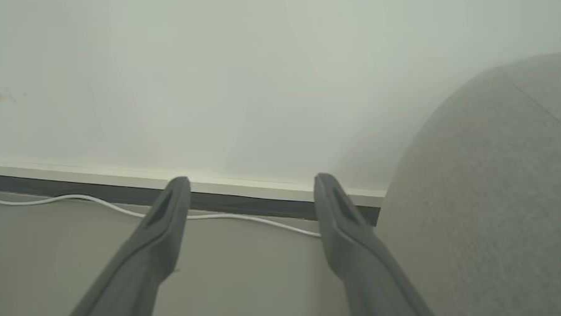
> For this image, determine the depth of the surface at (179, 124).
About 0.464 metres from the camera.
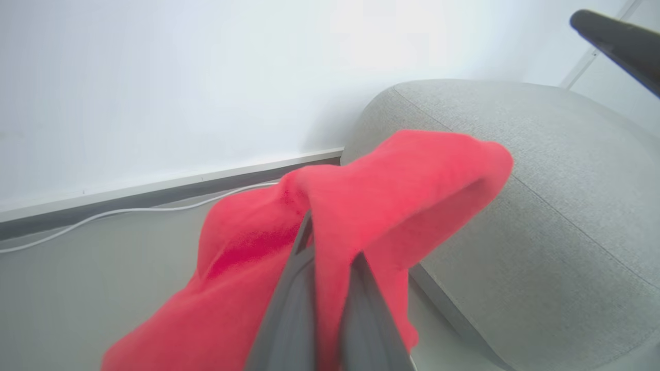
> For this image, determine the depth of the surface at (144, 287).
About 0.441 metres from the camera.
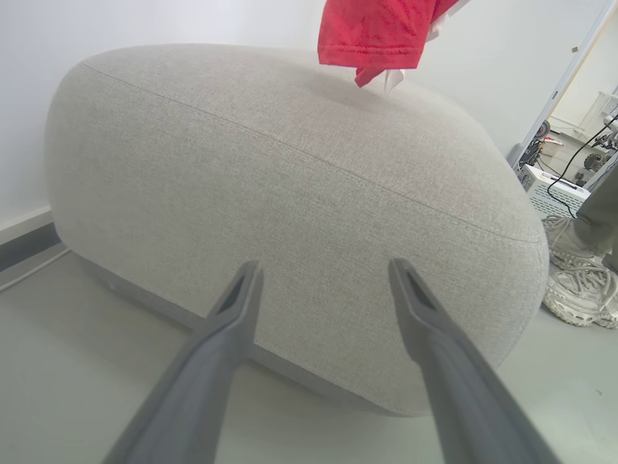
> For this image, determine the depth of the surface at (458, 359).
About 0.066 metres from the camera.
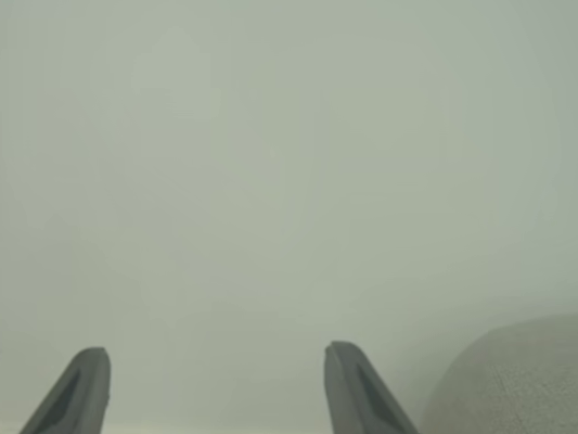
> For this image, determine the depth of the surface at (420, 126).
About 0.566 metres from the camera.
